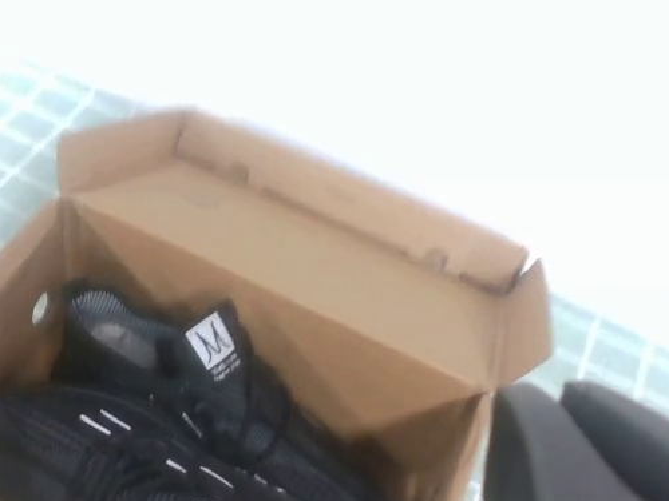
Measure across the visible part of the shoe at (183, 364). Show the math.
True size ≈ 23.5 cm
Opposite edges: (65, 296), (351, 461)
Size in pixels = √((351 - 65)² + (461 - 296)²) = 330 px
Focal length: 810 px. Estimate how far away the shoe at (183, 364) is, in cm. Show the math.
Distance = focal length × true size / size in pixels = 810 × 23.5 / 330 = 57.7 cm
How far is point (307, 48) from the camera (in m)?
0.68
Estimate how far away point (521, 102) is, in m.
0.63
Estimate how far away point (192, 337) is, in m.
0.53
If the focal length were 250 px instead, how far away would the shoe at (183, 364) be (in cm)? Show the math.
Distance = focal length × true size / size in pixels = 250 × 23.5 / 330 = 17.8 cm
